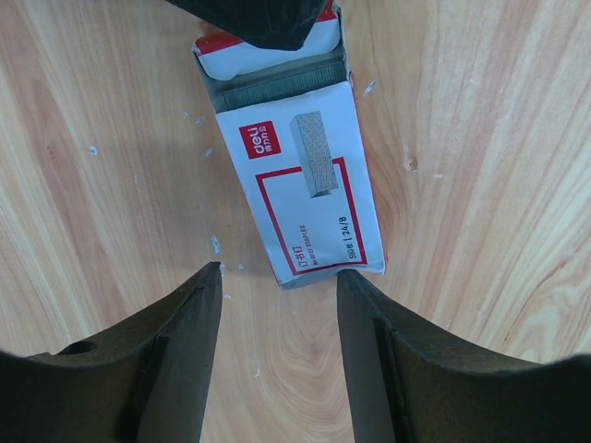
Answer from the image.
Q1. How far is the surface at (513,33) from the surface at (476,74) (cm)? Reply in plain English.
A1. Straight-line distance, the surface at (513,33) to the surface at (476,74): 1.2 centimetres.

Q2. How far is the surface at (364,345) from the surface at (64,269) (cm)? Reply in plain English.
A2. Straight-line distance, the surface at (364,345) to the surface at (64,269): 13.3 centimetres.

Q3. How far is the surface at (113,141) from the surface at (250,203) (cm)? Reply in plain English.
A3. Straight-line distance, the surface at (113,141) to the surface at (250,203): 5.1 centimetres.

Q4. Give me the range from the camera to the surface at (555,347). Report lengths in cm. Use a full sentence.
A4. Along the camera's viewing axis, the surface at (555,347) is 16.6 centimetres out.

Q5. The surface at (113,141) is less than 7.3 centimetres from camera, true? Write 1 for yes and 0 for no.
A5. 0

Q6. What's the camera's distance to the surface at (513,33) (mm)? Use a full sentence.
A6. The z-distance from the camera to the surface at (513,33) is 104 millimetres.

